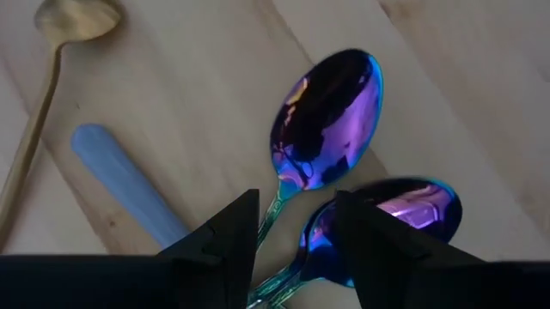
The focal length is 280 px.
Would a rightward swipe starting at the iridescent purple spoon at <329, 112>, as seen by the camera, head toward the gold spoon at <71, 21>?
Answer: no
Pushing the iridescent purple spoon at <329, 112> in a straight line until it touches the gold spoon at <71, 21>: which way does the iridescent purple spoon at <329, 112> travel in the camera's view, left or right?
Answer: left
If the photo were flipped upside down, which of the gold spoon at <71, 21> or the iridescent purple spoon at <329, 112> would end up nearer the bottom edge?
Answer: the gold spoon
